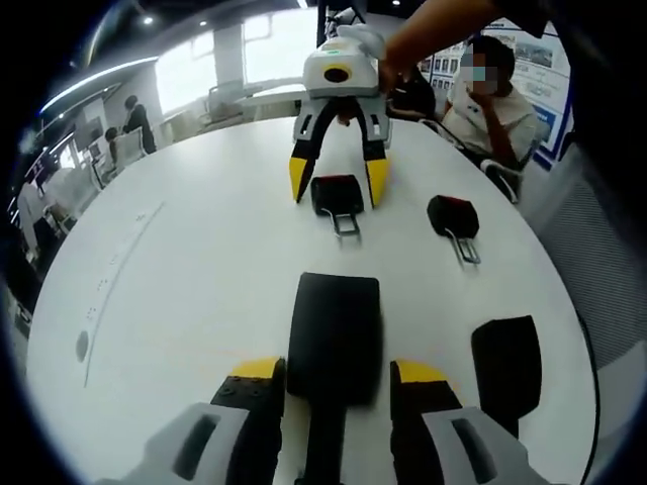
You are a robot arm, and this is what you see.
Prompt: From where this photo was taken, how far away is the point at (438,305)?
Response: about 0.152 m

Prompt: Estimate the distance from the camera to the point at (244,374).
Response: about 0.082 m

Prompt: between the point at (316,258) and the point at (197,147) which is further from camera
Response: the point at (197,147)

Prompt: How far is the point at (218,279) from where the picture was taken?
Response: about 0.165 m

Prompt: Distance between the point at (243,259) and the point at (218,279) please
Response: about 0.029 m

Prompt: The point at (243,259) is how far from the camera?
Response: about 0.180 m

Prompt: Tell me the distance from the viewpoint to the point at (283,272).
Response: about 0.171 m

